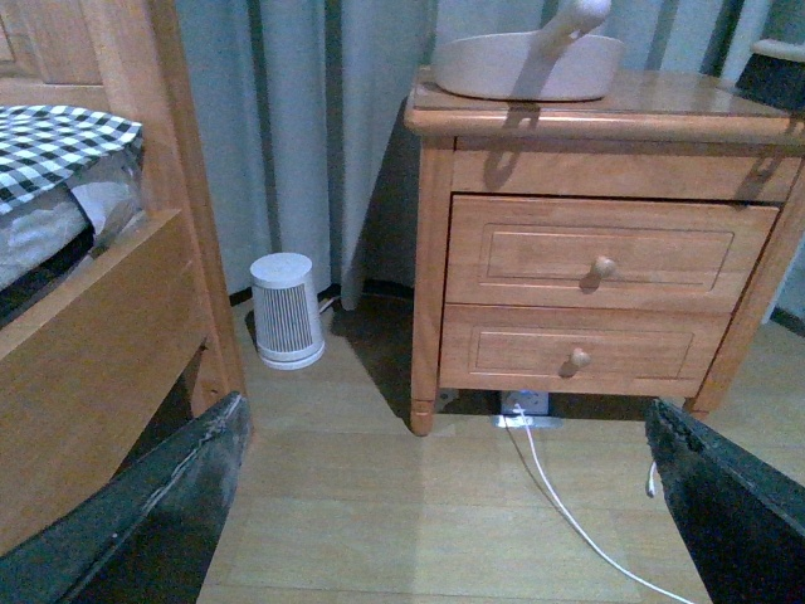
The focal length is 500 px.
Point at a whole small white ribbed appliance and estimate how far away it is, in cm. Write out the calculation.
Location: (286, 305)
Opposite edges: (275, 253), (294, 367)
Apparent size = √((294 - 275)² + (367 - 253)²) = 116 px
Actual size ≈ 21.6 cm
Depth = focal length · actual size / apparent size = 500 · 21.6 / 116 = 93.1 cm
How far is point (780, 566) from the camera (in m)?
0.070
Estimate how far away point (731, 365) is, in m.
0.716
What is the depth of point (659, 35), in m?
0.811
